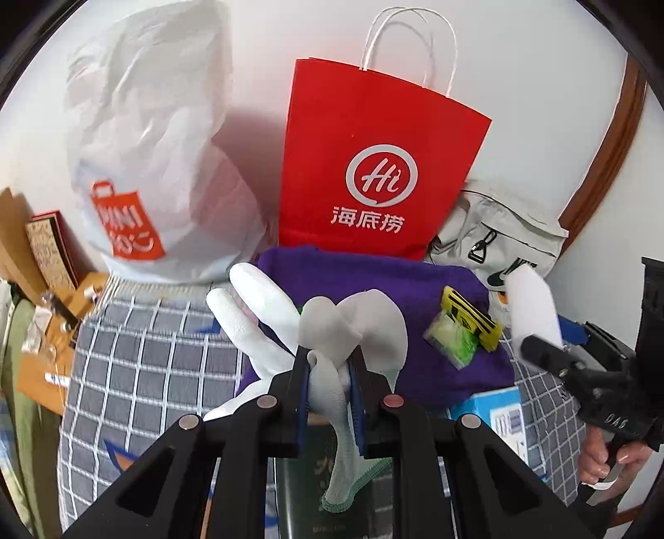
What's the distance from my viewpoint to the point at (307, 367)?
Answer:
Approx. 0.095m.
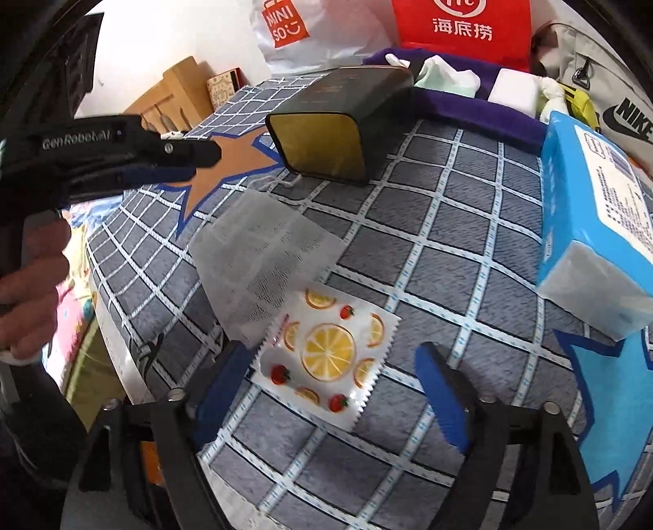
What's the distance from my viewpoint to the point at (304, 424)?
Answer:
Approx. 0.112m.
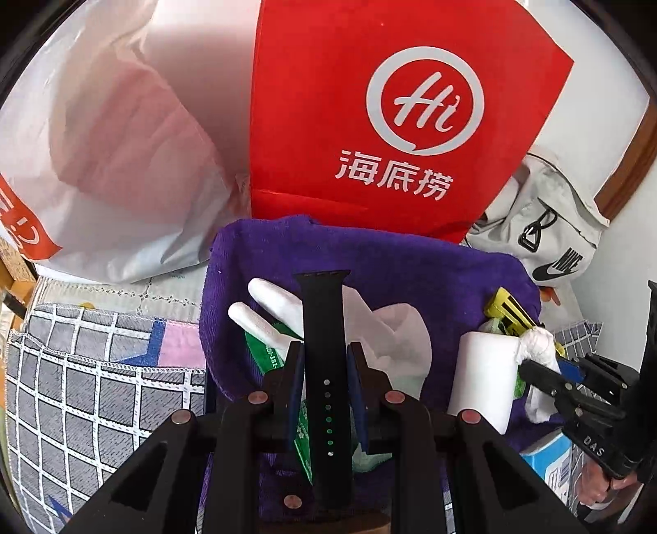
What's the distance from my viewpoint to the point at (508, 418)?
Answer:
Approx. 0.146m.
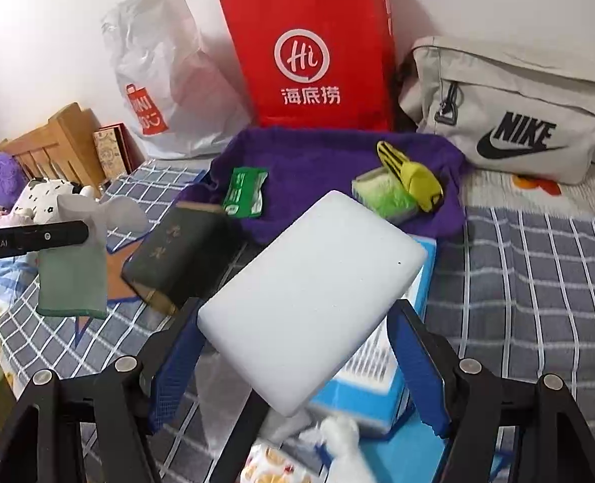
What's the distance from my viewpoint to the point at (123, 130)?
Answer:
Approx. 0.811m.
